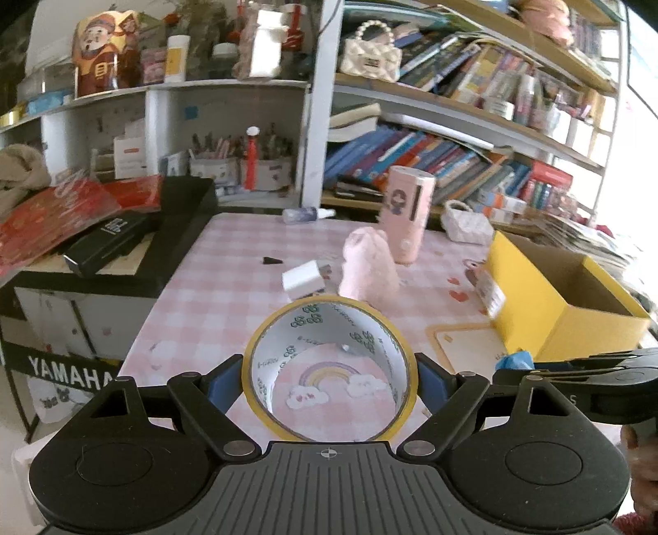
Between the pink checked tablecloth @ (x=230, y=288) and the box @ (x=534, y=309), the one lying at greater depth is the pink checked tablecloth.
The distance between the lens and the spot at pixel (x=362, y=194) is 72.4cm.
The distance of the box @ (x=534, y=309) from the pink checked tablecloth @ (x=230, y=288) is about 41.2cm.
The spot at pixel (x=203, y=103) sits 76.5cm from the camera.
